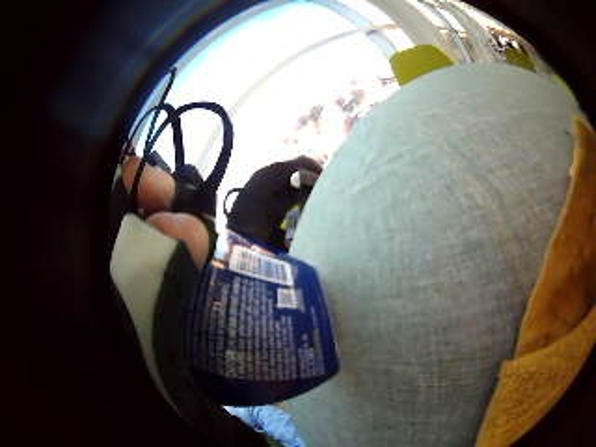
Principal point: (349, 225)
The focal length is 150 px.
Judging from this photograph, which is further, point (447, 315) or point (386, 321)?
point (386, 321)

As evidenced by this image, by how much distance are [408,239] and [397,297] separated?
3.3 cm

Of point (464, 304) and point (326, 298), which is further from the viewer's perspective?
point (326, 298)

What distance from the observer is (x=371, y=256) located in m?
0.10

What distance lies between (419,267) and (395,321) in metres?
0.03

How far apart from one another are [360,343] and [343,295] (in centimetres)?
3.7

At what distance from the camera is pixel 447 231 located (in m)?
0.07

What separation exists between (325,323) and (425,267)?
7.6 cm

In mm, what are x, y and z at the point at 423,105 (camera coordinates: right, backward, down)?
(89, -130, -143)

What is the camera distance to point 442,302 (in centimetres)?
5.4

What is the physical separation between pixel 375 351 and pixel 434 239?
2.68 inches

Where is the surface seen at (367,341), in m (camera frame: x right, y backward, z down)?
(0.010, -0.069, 0.066)

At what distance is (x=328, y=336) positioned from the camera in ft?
0.28

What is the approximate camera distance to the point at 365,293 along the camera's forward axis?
0.288ft

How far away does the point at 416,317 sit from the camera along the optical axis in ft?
0.19

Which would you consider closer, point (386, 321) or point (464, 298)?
point (464, 298)

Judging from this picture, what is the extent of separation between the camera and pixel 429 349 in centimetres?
4.6

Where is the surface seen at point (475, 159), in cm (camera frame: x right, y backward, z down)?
(7.5, -6.4, -3.9)

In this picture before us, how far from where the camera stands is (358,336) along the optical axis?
0.07 meters

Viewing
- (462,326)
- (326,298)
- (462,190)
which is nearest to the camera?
(462,326)

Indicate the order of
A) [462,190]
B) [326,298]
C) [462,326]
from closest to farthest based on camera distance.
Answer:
1. [462,326]
2. [462,190]
3. [326,298]

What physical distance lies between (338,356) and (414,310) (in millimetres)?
61

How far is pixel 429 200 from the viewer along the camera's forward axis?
8.3 centimetres
